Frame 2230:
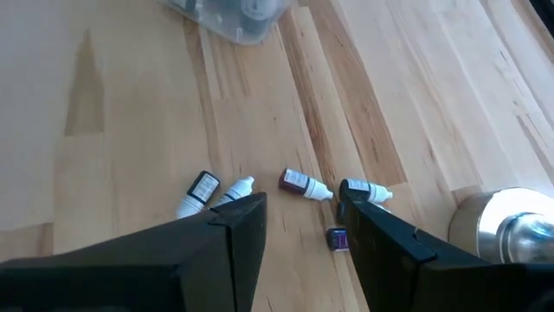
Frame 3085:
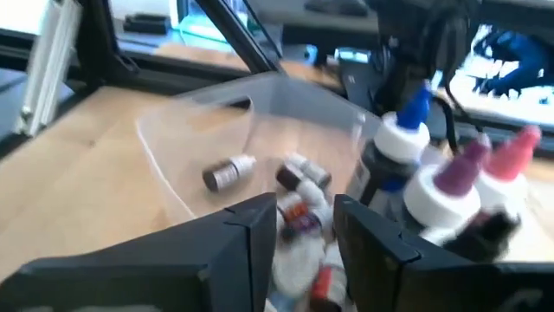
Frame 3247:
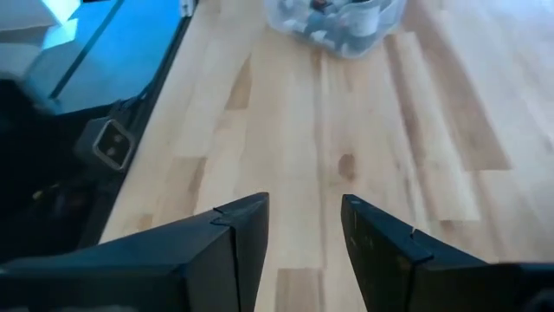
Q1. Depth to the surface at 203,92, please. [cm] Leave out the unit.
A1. 38.7

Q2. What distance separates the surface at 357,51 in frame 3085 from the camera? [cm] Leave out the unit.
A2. 51.7

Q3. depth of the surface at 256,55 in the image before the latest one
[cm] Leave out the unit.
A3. 30.9

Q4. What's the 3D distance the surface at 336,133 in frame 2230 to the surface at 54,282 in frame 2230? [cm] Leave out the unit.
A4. 26.7

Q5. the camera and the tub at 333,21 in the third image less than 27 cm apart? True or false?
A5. false

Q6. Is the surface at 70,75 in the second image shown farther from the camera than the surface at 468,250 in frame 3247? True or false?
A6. true

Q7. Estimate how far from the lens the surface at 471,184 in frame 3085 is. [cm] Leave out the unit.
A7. 11.6

